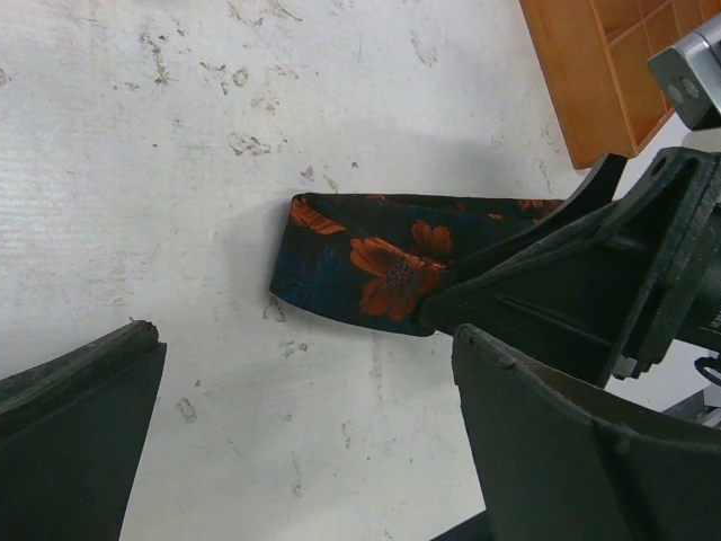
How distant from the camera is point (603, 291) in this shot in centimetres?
20.5

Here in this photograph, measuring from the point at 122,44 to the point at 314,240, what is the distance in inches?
4.46

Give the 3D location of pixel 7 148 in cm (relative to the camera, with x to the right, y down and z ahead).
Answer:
(-12.6, -4.4, 16.3)

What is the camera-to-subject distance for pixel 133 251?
19.0cm

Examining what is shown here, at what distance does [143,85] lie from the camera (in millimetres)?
197

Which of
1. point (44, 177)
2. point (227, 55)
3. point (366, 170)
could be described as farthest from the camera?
point (366, 170)

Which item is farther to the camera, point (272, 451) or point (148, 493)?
point (272, 451)

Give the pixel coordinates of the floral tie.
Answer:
(386, 271)

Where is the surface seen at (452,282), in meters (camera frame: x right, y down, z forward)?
(0.044, 0.006, 0.241)

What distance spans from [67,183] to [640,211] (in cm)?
21.9

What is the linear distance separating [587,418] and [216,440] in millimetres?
171

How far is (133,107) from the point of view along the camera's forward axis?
193mm

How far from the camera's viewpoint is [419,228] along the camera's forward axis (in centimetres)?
28.1

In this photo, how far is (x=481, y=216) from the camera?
29.5 centimetres

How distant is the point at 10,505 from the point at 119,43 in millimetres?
181

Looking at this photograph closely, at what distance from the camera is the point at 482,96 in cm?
35.4

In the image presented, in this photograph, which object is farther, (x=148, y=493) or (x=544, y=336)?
(x=544, y=336)

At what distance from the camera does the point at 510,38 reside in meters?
0.384
